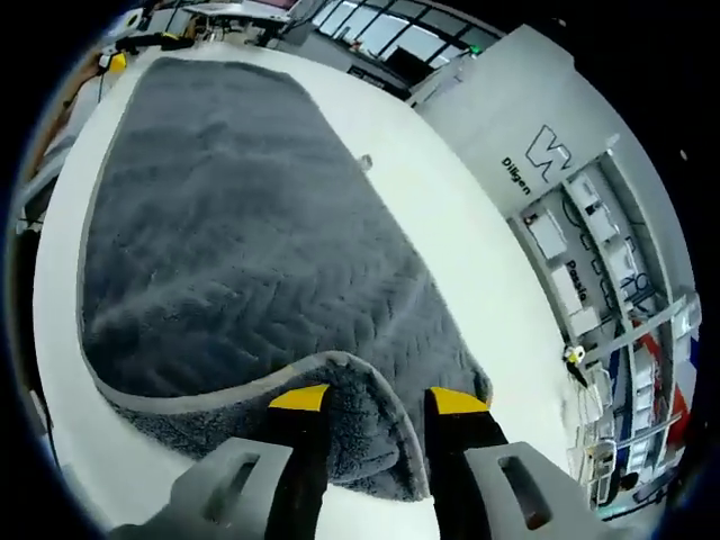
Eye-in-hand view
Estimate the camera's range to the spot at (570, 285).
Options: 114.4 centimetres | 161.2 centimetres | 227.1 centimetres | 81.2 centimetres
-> 161.2 centimetres
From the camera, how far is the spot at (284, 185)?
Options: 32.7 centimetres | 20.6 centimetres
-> 20.6 centimetres
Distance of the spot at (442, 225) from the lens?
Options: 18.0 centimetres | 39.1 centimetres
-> 39.1 centimetres
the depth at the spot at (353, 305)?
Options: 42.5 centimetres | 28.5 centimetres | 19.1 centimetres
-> 19.1 centimetres
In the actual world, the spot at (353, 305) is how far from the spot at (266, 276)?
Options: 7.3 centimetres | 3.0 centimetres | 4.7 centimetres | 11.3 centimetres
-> 7.3 centimetres
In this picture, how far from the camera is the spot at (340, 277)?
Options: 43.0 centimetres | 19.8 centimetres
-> 19.8 centimetres
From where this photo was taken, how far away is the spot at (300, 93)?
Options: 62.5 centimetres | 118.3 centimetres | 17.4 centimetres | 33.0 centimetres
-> 33.0 centimetres
